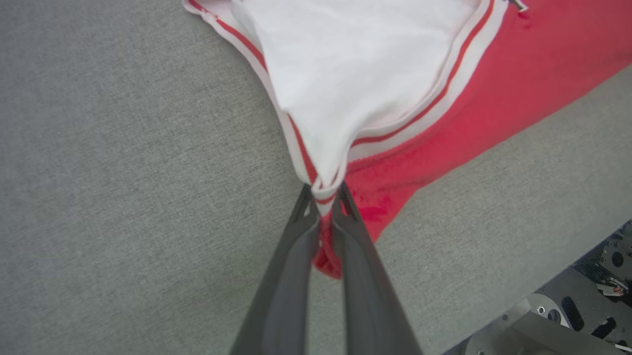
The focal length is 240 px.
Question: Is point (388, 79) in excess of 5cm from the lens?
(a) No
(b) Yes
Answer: b

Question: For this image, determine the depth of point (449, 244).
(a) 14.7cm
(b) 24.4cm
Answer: a

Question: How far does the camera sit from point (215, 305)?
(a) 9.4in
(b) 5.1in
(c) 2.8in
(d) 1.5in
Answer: b

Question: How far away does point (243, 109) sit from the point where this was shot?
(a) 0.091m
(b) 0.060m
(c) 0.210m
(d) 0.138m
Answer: d

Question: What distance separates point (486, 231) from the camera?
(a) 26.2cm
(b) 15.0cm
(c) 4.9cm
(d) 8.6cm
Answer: b

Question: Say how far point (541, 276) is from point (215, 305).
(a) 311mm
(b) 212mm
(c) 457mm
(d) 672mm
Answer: b

